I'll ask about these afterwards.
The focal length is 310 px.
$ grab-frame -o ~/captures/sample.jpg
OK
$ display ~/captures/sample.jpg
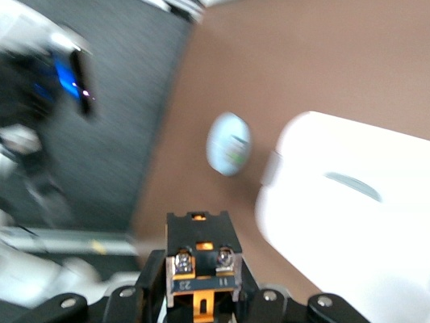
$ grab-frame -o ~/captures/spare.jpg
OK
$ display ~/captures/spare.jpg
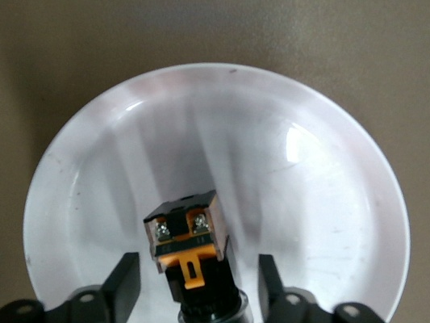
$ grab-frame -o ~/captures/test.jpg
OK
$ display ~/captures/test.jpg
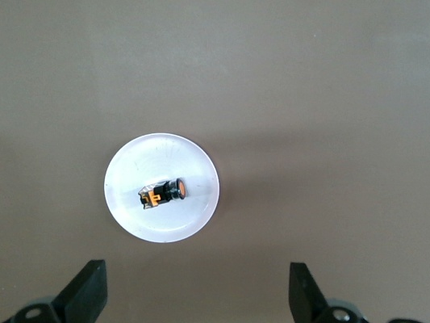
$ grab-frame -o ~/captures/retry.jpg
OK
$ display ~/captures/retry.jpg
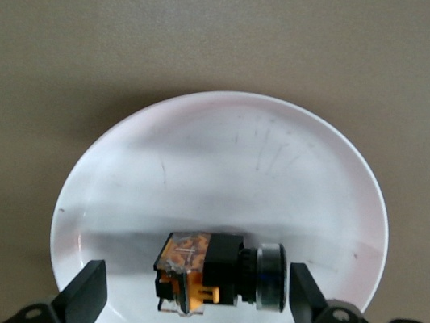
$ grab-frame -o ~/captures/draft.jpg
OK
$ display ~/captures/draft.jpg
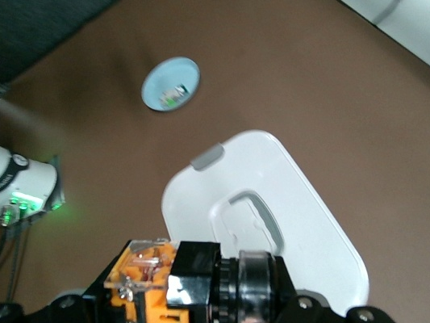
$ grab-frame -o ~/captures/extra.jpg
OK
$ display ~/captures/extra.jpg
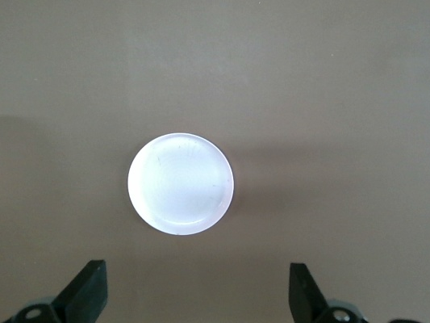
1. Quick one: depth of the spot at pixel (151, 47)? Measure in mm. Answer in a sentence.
The spot at pixel (151, 47) has a depth from the camera of 522mm.
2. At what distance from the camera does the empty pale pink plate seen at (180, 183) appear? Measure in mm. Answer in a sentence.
The estimated depth of the empty pale pink plate seen at (180, 183) from the camera is 563mm.
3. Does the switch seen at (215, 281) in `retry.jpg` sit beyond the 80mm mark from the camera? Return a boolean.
True
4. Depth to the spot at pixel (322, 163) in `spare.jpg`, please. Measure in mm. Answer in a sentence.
Measured from the camera, the spot at pixel (322, 163) in `spare.jpg` is 150mm away.
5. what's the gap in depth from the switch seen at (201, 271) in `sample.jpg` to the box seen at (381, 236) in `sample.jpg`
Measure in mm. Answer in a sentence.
Subtracting the depth of the switch seen at (201, 271) in `sample.jpg` from that of the box seen at (381, 236) in `sample.jpg` gives 255mm.
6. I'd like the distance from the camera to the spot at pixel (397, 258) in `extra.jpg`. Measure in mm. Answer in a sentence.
The spot at pixel (397, 258) in `extra.jpg` sits 589mm from the camera.
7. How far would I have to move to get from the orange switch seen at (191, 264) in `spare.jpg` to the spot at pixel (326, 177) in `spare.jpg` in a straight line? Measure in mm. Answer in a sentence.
The direct distance between the orange switch seen at (191, 264) in `spare.jpg` and the spot at pixel (326, 177) in `spare.jpg` works out to 76mm.
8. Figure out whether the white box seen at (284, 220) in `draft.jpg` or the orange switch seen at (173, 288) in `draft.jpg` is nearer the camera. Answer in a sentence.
Comparing the orange switch seen at (173, 288) in `draft.jpg` and the white box seen at (284, 220) in `draft.jpg`, the smaller distance from the camera belongs to the orange switch.
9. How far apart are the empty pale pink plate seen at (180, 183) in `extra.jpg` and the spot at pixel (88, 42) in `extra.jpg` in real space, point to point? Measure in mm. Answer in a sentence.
A straight line from the empty pale pink plate seen at (180, 183) in `extra.jpg` to the spot at pixel (88, 42) in `extra.jpg` would be 287mm long.
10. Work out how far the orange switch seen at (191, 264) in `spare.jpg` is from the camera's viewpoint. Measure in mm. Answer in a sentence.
In camera coordinates, the orange switch seen at (191, 264) in `spare.jpg` has a depth of 134mm.
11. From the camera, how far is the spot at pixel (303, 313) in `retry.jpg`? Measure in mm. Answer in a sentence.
The spot at pixel (303, 313) in `retry.jpg` appears at a camera distance of 125mm.
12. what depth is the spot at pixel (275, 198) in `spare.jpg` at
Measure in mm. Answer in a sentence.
The spot at pixel (275, 198) in `spare.jpg` has a depth from the camera of 159mm.
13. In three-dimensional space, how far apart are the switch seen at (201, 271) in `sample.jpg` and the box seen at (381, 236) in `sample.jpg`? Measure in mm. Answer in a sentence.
The actual distance between the switch seen at (201, 271) in `sample.jpg` and the box seen at (381, 236) in `sample.jpg` is close to 334mm.
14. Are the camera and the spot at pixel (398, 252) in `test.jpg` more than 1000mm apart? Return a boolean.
False
